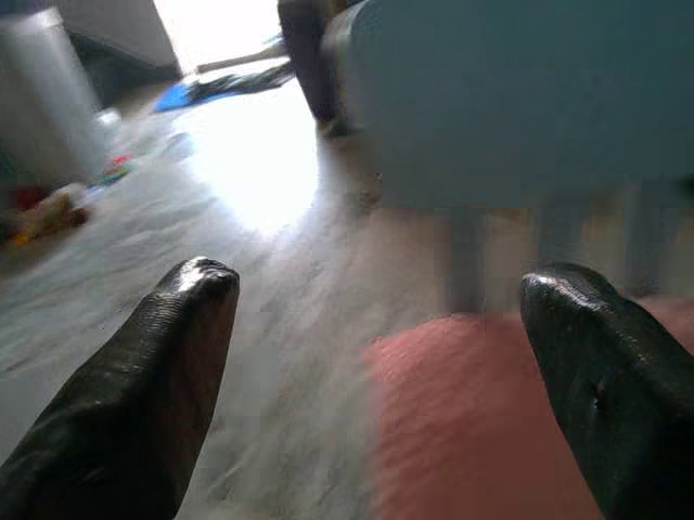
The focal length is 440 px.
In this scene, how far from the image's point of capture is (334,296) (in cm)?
100.9

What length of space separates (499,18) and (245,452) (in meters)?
0.753

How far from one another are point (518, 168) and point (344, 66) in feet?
0.577

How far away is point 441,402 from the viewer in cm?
36.0

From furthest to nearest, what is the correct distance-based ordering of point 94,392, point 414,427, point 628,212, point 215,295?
point 628,212 > point 414,427 > point 215,295 > point 94,392

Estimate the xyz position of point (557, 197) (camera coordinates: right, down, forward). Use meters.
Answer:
(0.190, -0.059, 0.412)

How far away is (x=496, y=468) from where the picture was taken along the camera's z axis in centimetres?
32.2

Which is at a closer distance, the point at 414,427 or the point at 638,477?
the point at 638,477

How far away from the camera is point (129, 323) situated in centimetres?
7.3

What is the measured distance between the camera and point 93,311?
43.26 inches

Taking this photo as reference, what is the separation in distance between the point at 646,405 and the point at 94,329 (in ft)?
3.907

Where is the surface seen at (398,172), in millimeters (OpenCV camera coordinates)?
(40, -78, 393)

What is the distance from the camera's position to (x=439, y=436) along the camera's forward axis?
344mm

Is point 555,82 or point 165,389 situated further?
point 555,82

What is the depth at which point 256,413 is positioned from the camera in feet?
2.730

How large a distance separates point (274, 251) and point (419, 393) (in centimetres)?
84.3

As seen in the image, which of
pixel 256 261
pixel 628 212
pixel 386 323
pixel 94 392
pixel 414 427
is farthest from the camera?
pixel 256 261

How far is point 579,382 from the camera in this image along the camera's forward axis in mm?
78

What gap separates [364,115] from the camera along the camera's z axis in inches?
14.52

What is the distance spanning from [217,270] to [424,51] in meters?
0.313

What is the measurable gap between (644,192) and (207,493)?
0.762 metres

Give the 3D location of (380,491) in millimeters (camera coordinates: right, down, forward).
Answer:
(20, 176, 338)

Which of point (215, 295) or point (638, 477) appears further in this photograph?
point (215, 295)
